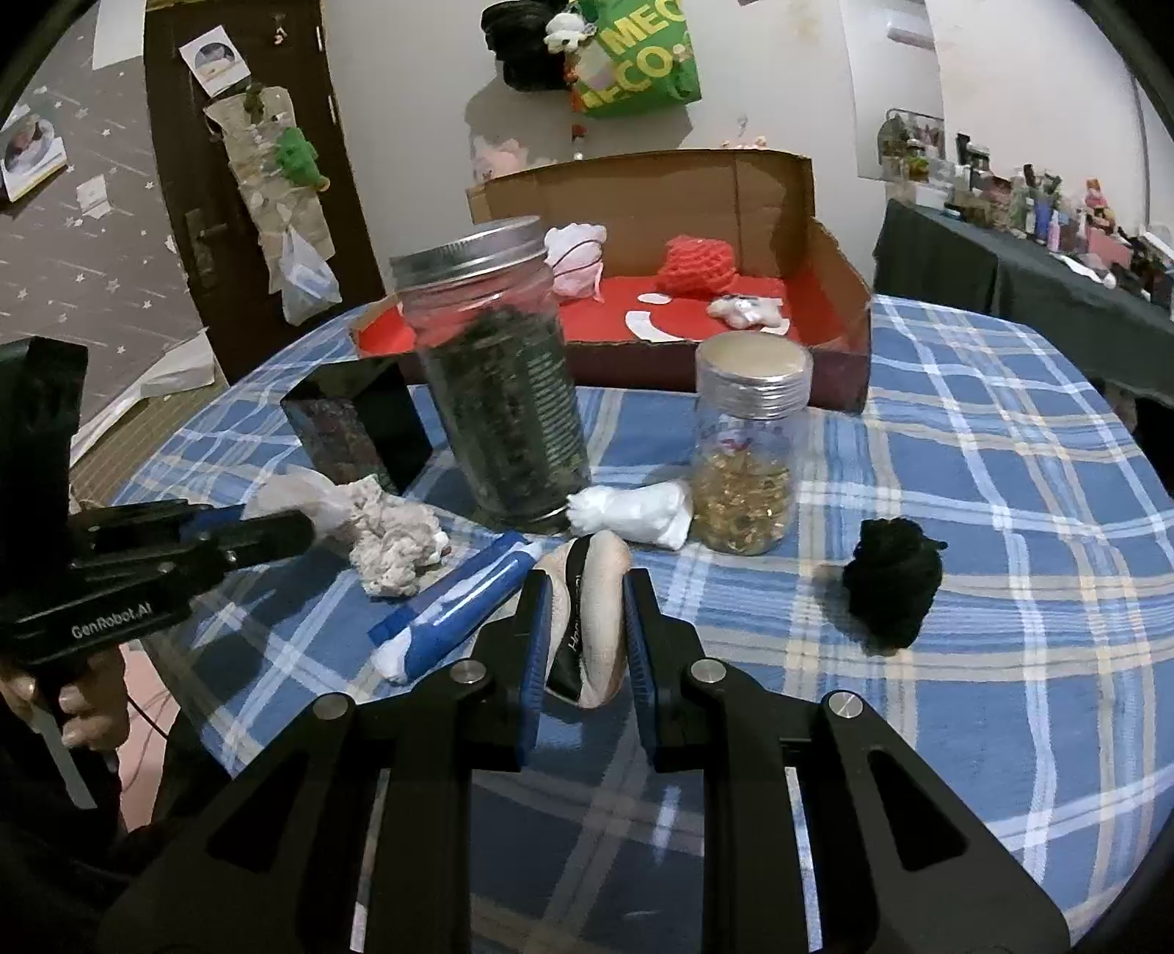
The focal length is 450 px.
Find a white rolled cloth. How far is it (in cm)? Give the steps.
Position in the image: (635, 514)
Endpoints: (567, 515), (692, 515)
Span in the image = 692 - 567 = 125 px
Real span ≈ 4.9 cm
Distance from the camera = focal length * real span / span in the image = 450 * 4.9 / 125 = 17.6 cm
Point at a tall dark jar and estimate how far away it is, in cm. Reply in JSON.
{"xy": [498, 382], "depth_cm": 15.3}
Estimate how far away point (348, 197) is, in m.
1.364
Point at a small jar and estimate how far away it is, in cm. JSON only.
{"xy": [748, 446], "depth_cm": 14.3}
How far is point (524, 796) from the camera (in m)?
0.111
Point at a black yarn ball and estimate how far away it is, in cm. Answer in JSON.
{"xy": [891, 580], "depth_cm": 12.1}
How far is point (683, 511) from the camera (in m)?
0.170
